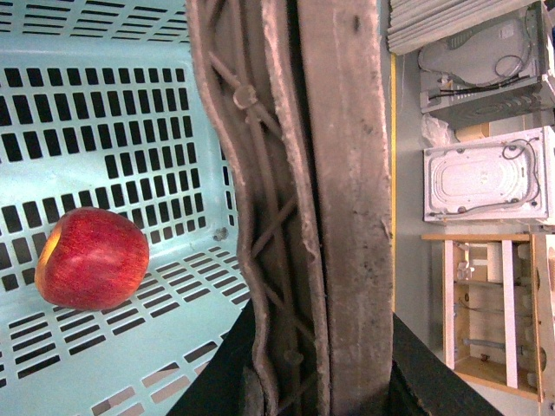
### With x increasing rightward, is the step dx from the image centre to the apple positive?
No

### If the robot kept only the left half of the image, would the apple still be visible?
Yes

